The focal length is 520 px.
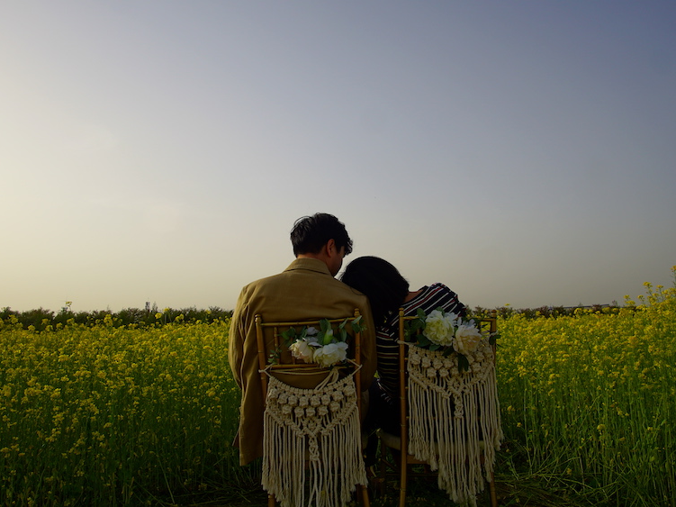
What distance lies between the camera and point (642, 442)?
2.51 m

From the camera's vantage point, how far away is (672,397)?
2.44m

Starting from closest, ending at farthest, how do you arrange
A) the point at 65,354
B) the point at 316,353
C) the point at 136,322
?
the point at 316,353, the point at 65,354, the point at 136,322

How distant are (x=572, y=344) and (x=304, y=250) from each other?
225cm

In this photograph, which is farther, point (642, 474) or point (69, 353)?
point (69, 353)

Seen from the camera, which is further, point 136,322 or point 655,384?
point 136,322

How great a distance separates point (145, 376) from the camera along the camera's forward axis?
304cm

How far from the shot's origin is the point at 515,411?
364cm

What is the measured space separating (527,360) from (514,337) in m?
0.90

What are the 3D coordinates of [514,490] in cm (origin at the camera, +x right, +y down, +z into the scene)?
(99, 133, 289)

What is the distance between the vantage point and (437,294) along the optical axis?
2.26m

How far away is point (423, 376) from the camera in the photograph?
2.15m

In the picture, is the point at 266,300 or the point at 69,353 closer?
the point at 266,300

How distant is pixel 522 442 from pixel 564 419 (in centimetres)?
39

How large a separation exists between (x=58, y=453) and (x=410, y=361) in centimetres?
167

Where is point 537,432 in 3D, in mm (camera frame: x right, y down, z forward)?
(1295, 1164, 3333)

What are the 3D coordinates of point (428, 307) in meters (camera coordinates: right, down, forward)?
(0.39, 0.24, 2.23)

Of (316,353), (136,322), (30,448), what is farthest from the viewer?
(136,322)

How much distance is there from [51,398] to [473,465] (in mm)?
1930

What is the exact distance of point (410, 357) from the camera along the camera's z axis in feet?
7.02

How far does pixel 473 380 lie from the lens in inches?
86.2

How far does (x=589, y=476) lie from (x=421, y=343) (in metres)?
1.66

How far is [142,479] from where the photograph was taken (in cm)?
268
